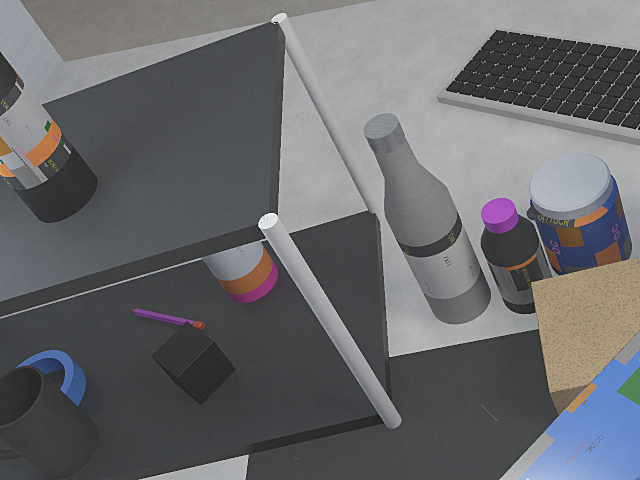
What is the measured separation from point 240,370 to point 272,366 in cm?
3.6

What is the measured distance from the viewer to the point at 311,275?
2.332 ft

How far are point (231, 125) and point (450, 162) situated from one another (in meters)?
0.357

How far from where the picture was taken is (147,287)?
108.9 cm

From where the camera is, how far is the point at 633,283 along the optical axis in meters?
0.788

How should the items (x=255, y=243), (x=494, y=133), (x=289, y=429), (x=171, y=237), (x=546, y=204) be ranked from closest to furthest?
(x=171, y=237)
(x=546, y=204)
(x=289, y=429)
(x=255, y=243)
(x=494, y=133)

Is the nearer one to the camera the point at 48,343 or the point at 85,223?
the point at 85,223

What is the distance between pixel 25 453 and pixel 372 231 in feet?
1.356

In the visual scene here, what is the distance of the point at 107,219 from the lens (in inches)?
29.61

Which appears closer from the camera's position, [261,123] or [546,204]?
[261,123]

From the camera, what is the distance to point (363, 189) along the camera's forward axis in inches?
39.32

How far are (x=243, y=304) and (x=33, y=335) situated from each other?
11.03 inches

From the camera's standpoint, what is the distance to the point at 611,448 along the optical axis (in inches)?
17.39

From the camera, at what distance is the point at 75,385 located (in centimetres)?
100.1

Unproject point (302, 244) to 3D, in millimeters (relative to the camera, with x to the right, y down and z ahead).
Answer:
(-19, 5, 1035)

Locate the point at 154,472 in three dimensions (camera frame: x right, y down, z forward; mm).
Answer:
(-160, 225, 913)

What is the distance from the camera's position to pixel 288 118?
1.235 meters
